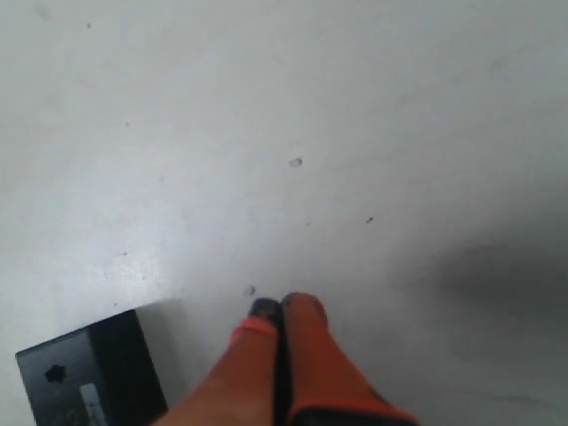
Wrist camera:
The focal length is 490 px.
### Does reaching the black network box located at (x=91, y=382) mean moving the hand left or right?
left

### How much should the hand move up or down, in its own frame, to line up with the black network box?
down 5.5 centimetres

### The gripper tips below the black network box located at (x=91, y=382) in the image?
no

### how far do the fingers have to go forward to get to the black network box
approx. 4.8 centimetres

